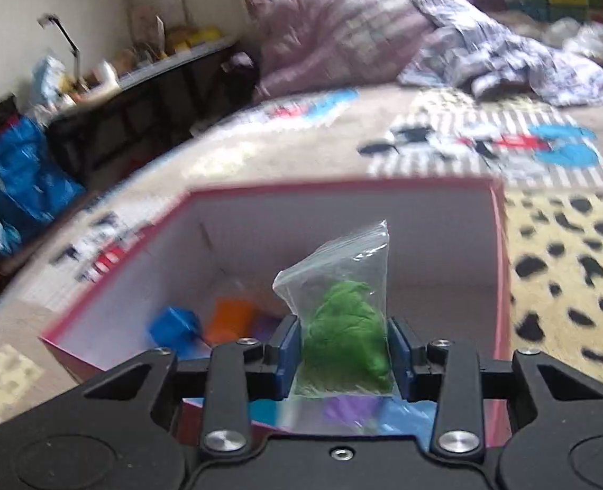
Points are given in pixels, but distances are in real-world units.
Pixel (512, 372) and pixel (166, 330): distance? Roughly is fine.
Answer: 300 millimetres
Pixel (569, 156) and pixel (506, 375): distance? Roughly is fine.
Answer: 494 millimetres
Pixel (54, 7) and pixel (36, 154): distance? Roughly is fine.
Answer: 971 millimetres
